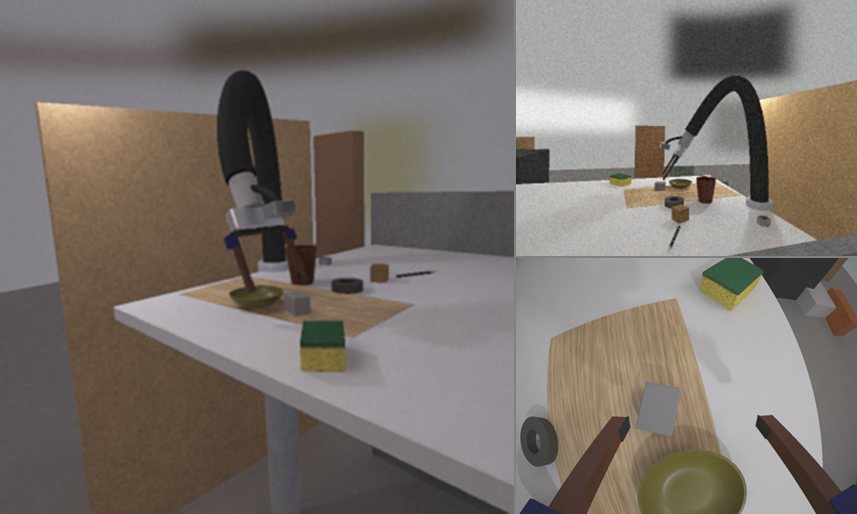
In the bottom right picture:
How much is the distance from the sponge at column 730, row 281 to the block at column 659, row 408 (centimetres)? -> 17.4 centimetres
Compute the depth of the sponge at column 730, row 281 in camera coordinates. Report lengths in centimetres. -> 17.0 centimetres
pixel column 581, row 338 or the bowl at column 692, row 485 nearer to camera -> the bowl at column 692, row 485
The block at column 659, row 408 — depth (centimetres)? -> 13.7 centimetres
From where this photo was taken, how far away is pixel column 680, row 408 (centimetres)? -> 16.9 centimetres
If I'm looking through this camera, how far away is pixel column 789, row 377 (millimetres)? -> 185 millimetres
